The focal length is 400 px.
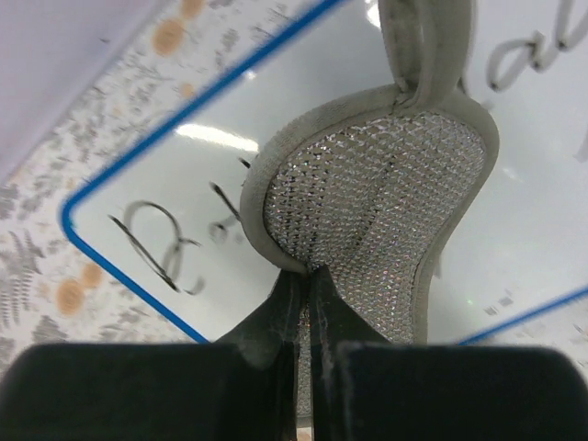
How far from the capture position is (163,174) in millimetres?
185

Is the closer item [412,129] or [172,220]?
[412,129]

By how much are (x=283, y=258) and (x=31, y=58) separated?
1.396ft

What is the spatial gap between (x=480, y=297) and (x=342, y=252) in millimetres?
132

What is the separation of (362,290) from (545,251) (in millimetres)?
122

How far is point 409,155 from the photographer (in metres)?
0.111

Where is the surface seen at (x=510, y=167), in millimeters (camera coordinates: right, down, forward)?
(98, -24, 176)

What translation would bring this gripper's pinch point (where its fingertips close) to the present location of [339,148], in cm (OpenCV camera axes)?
(0.8, -3.9, -4.2)

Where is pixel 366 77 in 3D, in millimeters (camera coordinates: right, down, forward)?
(29, -57, 158)

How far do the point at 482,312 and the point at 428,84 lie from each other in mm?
176

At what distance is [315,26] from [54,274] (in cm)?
41.9

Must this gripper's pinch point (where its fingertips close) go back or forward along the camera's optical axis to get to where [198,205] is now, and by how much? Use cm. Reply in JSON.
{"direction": "forward", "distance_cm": 4.5}

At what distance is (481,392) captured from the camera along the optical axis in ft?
0.101

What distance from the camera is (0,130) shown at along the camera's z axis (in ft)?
1.504

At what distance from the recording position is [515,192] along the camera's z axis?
18.3cm

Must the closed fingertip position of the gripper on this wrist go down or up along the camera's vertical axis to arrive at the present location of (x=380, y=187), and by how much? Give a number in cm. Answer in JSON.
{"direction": "up", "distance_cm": 3.0}

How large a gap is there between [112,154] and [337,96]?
33.2cm

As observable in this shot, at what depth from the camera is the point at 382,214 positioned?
12.4 cm

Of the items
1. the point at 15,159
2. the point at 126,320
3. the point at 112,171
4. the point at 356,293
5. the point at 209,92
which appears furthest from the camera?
the point at 15,159

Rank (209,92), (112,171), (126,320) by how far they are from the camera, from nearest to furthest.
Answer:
(209,92) → (112,171) → (126,320)

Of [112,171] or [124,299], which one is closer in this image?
[112,171]

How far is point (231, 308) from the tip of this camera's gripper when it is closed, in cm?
9.5

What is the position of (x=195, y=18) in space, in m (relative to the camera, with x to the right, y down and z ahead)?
(-0.097, -0.198, 0.394)

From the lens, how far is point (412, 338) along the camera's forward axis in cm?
16.8

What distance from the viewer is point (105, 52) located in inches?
17.49

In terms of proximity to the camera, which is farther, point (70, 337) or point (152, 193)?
point (70, 337)

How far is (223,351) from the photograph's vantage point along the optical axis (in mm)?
34
